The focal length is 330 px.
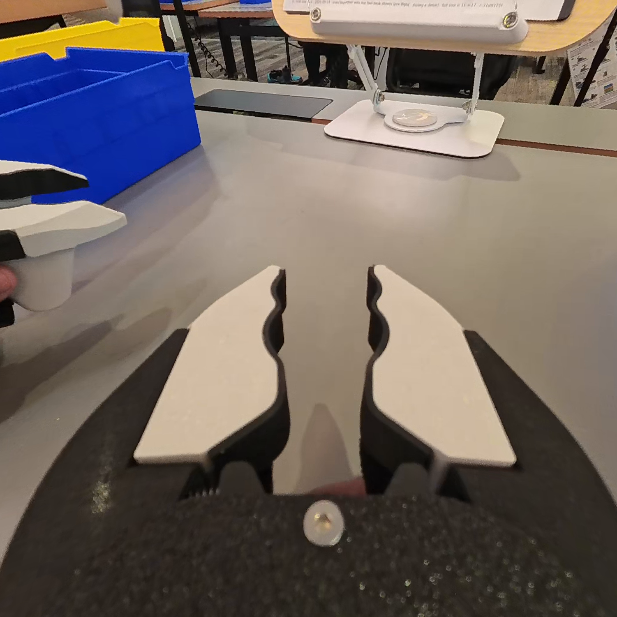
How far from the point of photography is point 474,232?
0.284 metres

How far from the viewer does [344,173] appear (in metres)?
0.375

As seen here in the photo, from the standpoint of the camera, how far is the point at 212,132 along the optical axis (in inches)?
19.26

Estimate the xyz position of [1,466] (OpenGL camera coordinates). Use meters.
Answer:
(-0.158, -0.081, -0.186)

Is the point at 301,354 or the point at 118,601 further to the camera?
the point at 301,354

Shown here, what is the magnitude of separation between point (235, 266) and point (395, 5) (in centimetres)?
30.8

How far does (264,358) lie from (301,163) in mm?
369

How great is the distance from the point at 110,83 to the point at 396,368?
0.395m

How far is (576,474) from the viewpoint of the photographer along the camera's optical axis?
5.8 centimetres

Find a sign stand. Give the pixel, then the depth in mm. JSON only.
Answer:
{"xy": [416, 126], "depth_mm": 431}

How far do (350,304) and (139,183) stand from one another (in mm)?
311

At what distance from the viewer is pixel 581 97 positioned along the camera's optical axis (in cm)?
136.7

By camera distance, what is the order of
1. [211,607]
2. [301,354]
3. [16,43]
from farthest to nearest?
[16,43], [301,354], [211,607]

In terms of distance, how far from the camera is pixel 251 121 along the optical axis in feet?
1.676

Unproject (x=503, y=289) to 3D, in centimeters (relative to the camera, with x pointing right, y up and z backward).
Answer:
(14.6, 1.5, -23.7)

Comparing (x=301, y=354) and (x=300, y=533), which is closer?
(x=300, y=533)

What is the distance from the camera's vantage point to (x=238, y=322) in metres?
0.097

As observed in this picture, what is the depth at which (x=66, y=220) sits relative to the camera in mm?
178
